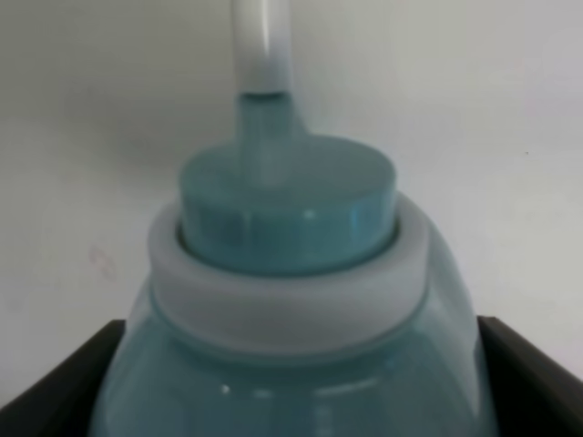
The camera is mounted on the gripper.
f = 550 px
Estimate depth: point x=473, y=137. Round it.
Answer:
21 cm
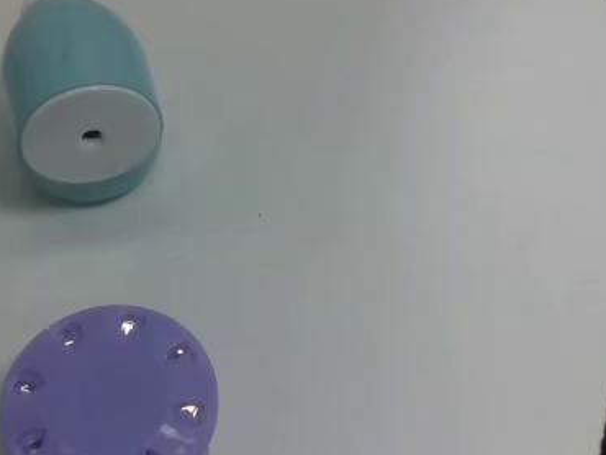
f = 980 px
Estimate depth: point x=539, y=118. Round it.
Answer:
50 cm
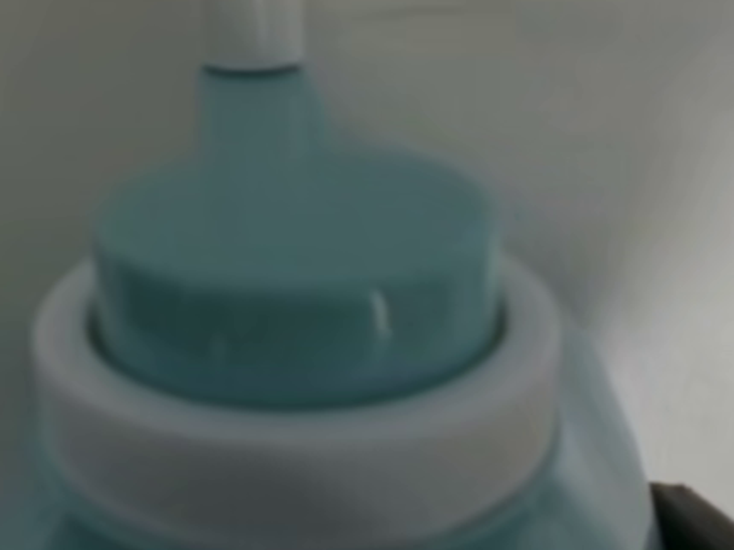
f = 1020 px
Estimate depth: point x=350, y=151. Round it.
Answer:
14 cm
